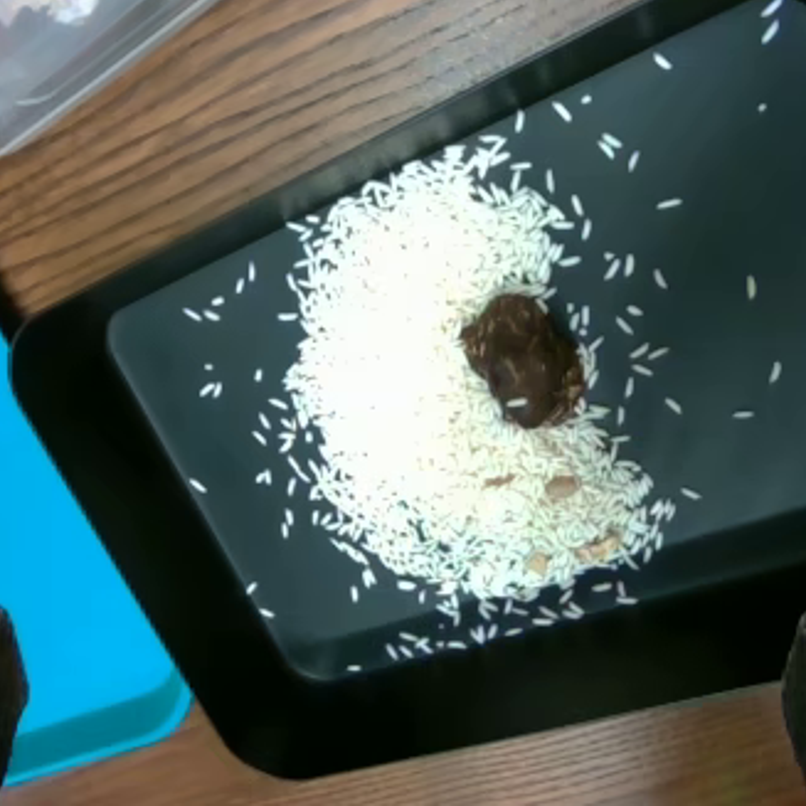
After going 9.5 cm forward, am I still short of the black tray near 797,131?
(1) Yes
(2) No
1

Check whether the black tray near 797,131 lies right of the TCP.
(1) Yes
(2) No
1

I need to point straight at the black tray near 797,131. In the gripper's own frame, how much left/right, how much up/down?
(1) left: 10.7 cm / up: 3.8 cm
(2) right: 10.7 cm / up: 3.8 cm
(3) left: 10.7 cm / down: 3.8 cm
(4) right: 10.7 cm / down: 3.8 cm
2

